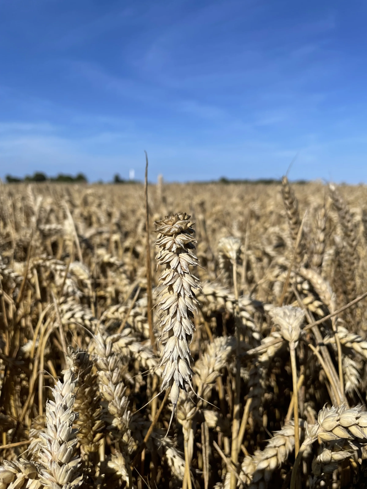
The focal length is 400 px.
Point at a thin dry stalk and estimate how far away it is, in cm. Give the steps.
Pixel: (149, 255)
Edges: (146, 151), (151, 344)
Size in the image = √((151 − 146)² + (344 − 151)²) = 193 px
Real size ≈ 14.0 cm
Depth = focal length × real size ÷ size in the image = 400 × 14.0 ÷ 193 = 29.0 cm
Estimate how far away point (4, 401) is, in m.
0.318
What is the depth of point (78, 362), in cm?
22.2
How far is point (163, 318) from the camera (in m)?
0.185
